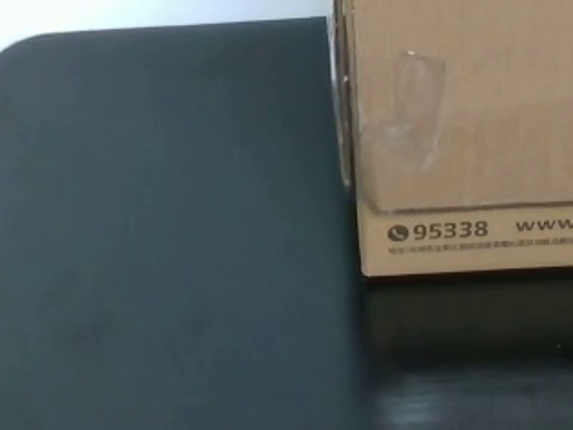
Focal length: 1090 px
camera distance: the spot at pixel column 200, row 82 less than the spot at pixel column 356, row 113?
no
Tell me the distance between the camera and the spot at pixel column 379, row 271. [centimeters] Leave out the unit.
43.0
Give the 3D distance separating the spot at pixel column 200, row 82 and the spot at pixel column 379, row 271. [centimeters] Leave out the unit.
18.1
